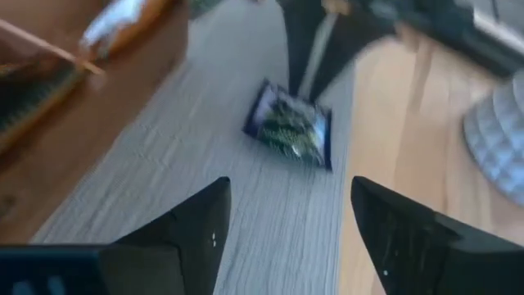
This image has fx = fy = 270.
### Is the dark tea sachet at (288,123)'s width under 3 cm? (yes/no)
No.

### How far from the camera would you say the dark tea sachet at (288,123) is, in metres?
Close to 0.200 m.

